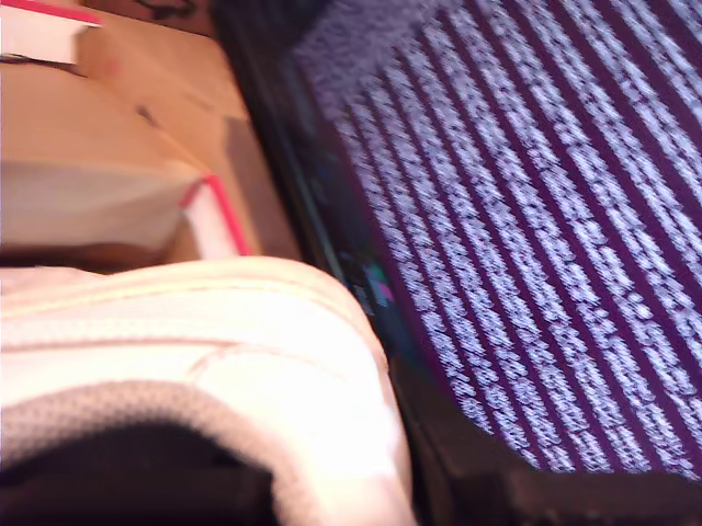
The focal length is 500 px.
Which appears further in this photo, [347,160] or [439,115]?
[347,160]

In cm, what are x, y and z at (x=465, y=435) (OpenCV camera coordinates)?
(1.9, 3.1, 8.9)

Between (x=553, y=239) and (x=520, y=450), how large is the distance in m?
0.103

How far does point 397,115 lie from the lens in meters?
0.286

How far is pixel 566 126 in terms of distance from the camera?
22.3 centimetres

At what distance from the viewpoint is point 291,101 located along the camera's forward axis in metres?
0.347

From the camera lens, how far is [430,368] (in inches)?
10.85

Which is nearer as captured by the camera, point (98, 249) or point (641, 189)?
point (641, 189)

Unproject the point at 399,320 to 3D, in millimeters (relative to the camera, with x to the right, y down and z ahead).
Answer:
(24, 33, 288)

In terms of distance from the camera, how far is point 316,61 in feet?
1.078

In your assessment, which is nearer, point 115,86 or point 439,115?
point 439,115

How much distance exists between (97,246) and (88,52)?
0.867ft

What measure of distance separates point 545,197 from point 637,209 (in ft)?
0.127

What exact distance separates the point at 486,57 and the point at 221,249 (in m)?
0.181

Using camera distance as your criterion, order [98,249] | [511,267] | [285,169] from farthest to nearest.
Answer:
[285,169], [98,249], [511,267]

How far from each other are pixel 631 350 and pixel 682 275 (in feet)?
0.119

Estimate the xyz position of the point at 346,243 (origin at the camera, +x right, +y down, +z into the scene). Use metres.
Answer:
(-0.007, -0.012, 0.315)

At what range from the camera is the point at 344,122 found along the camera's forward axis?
1.026 feet

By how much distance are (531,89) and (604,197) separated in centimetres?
6.1

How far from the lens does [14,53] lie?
1.329 feet

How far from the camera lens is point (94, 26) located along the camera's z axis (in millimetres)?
474

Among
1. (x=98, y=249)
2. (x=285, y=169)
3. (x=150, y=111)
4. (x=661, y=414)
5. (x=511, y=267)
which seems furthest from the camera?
(x=150, y=111)

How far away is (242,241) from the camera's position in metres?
0.311
